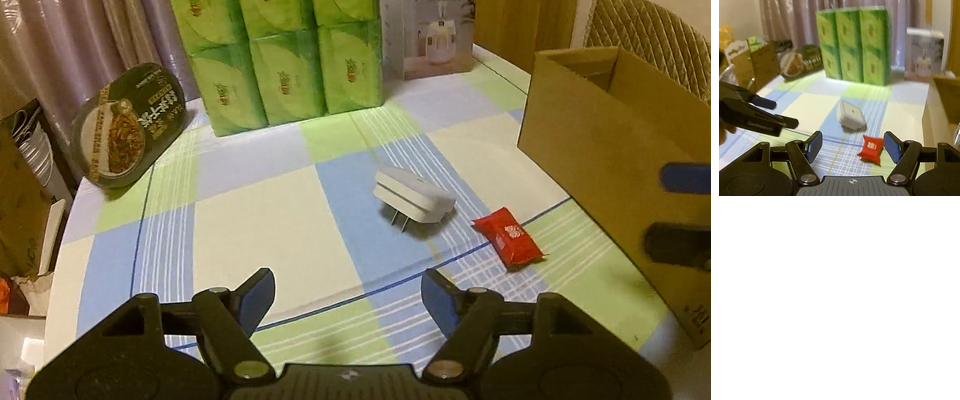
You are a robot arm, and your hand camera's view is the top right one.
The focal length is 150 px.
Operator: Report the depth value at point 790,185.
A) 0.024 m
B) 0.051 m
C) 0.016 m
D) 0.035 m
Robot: B) 0.051 m
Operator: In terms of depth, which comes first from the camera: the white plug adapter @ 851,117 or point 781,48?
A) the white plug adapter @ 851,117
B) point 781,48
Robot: A) the white plug adapter @ 851,117
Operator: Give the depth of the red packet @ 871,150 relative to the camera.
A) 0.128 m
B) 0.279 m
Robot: B) 0.279 m
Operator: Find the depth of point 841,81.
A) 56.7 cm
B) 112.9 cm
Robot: A) 56.7 cm
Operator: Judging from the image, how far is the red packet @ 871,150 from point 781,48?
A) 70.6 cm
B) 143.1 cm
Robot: B) 143.1 cm
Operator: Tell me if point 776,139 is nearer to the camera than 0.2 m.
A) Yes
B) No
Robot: B) No
